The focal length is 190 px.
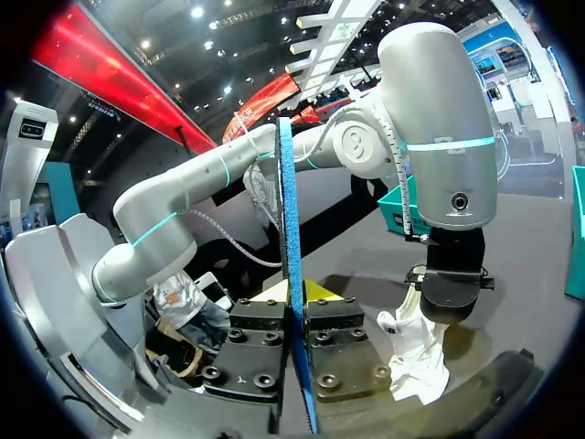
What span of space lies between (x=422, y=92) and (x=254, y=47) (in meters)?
5.764

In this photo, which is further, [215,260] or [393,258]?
[215,260]

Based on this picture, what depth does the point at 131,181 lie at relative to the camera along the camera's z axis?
4.617 m

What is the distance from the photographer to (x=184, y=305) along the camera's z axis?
1031mm

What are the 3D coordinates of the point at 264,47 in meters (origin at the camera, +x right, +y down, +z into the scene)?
(-0.874, -4.490, 3.877)

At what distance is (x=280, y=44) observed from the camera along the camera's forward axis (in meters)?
3.959

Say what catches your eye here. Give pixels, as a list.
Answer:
- shoe (416, 347)
- insole (291, 248)

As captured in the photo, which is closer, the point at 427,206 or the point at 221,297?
the point at 427,206

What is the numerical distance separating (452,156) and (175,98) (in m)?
6.278

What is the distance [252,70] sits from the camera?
15.048ft

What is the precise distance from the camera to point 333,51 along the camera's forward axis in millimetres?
4754

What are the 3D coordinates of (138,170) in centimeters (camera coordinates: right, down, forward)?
(-514.9, -130.1, 467.9)

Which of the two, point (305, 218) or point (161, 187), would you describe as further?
point (305, 218)

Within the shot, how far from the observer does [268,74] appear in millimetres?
4998

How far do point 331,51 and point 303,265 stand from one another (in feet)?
22.337

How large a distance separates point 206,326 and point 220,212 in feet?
5.659

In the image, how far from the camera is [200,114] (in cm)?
511.0

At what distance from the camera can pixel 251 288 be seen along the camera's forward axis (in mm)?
2608
